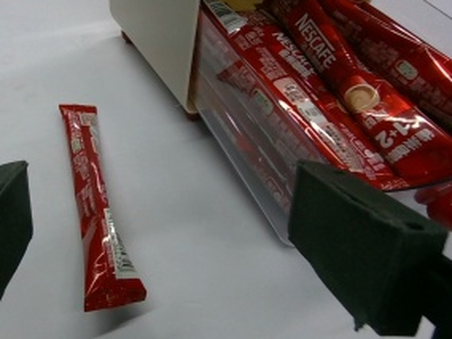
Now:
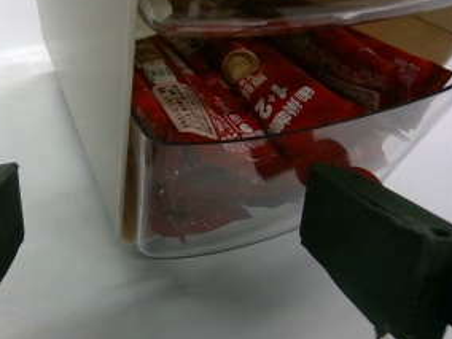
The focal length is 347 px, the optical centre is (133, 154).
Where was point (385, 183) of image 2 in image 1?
hidden
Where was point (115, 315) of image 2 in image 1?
[184, 155]
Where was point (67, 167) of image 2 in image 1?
[139, 88]
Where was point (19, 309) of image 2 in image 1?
[125, 154]
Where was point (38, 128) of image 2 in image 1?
[114, 68]
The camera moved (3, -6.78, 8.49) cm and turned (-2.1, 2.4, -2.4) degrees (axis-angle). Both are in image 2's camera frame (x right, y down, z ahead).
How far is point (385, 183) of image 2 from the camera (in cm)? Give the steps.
Match in image 1: hidden, so can't triangulate
Depth ≈ 17.9 cm
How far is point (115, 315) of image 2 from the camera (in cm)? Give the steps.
Match in image 1: (184, 155)
Lens distortion: small
Corrected for the turn = (184, 155) rotated by (2.1, -2.4, 2.4) degrees = (169, 144)
Shift in y = 144 - 315 = -171 px
Pixels from centre = 144 - 154 = -10 px
Depth = (focal length * move down - pixels from centre * move ahead) / shift = (347 * (-6.78) - (-10) * 8.49) / (-171) = (-2352.66 - (-84.9)) / (-171) = -2267.76 / (-171) = 13.3 cm
